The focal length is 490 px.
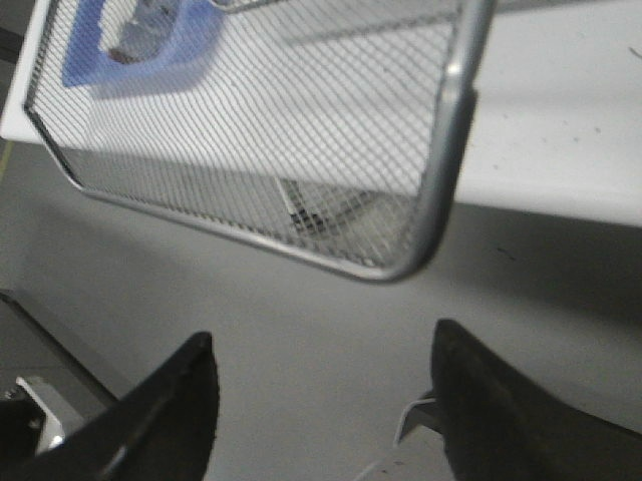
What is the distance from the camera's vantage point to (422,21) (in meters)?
0.25

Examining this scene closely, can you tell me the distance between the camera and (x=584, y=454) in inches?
2.50

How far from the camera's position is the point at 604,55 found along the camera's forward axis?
18.9 cm

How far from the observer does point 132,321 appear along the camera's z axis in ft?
5.80

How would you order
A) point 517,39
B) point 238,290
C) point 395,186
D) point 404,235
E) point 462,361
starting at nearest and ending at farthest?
point 462,361
point 404,235
point 517,39
point 395,186
point 238,290

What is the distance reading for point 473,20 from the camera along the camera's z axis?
9.3 centimetres

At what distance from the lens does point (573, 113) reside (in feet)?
0.63

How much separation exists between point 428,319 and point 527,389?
95.0cm

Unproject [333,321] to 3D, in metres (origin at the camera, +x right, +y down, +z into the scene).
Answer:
(0.037, 0.219, 1.168)

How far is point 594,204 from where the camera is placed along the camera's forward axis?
18.4 cm

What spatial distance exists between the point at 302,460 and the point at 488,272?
0.64 meters

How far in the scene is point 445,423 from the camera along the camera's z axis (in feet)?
0.34

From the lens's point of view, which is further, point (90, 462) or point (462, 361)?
point (462, 361)

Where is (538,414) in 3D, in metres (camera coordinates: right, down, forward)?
(0.033, 0.028, 0.075)

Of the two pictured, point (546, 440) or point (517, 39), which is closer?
point (546, 440)

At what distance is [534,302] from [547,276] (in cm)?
4.9

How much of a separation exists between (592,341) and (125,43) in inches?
30.21

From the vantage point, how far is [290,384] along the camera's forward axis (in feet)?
4.03

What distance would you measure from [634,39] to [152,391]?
0.656 ft

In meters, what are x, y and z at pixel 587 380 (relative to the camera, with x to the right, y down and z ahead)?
(0.422, 0.238, 0.782)

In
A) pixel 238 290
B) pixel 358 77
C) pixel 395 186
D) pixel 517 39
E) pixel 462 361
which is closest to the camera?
pixel 462 361

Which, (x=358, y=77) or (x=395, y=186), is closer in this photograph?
(x=395, y=186)

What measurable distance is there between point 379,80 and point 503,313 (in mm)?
703
